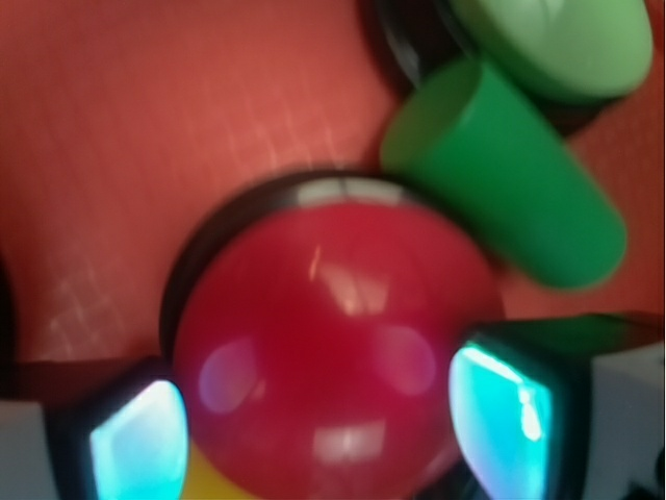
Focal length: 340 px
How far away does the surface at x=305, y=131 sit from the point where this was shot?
Approx. 0.085 m
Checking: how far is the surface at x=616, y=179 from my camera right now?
Approx. 0.099 m
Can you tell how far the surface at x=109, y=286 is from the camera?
Approx. 0.085 m
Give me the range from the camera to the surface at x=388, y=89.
Approx. 0.086 m
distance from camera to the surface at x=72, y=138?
Approx. 0.078 m
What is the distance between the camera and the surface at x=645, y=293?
Approx. 0.108 m
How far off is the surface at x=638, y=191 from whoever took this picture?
Approx. 0.101 m
